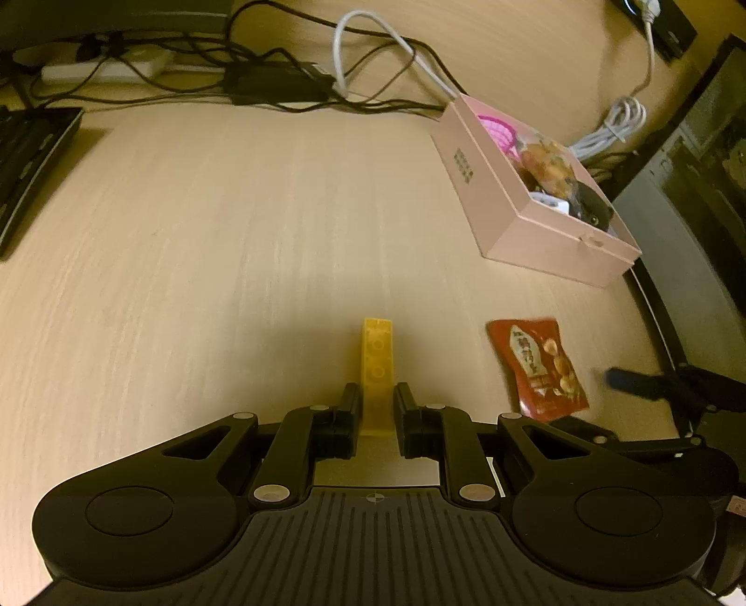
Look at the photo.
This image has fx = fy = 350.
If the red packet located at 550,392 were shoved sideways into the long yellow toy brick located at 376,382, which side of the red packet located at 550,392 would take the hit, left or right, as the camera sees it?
left

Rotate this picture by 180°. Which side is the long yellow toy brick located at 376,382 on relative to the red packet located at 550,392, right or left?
right

